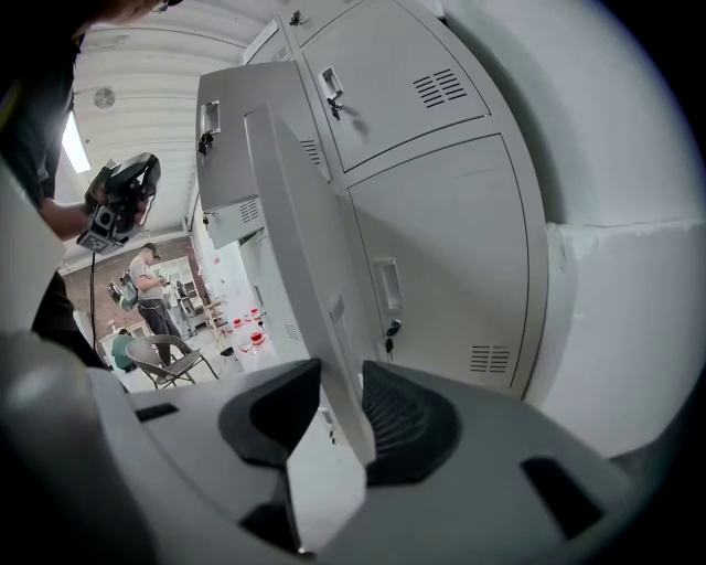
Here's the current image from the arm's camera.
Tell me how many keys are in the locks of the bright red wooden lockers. The lockers are grey metal rather than red wood, and at least four of their locks appear to have keys in them.
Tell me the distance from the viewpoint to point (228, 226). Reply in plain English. The distance from the camera to point (228, 226) is 51.6cm.
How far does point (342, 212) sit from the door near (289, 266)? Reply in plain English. The distance of the door near (289, 266) from point (342, 212) is about 26.3cm.
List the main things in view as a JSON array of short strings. ["grey metal lockers", "open locker door", "keys in locks", "gripper with black finger pads", "hand holding a black device", "standing person in a cap", "chair", "red-and-clear objects", "ceiling light", "white wall"]
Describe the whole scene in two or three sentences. A wide, fisheye view shows a gripper with black finger pads in front of grey metal lockers, with a locker door standing open between its jaws. At the upper left, someone in dark clothing holds a black device. Farther back in the room, a person in a cap stands near a chair, with a brick-coloured wall behind.
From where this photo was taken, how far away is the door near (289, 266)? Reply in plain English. The camera sees the door near (289, 266) at a depth of 9.3cm.
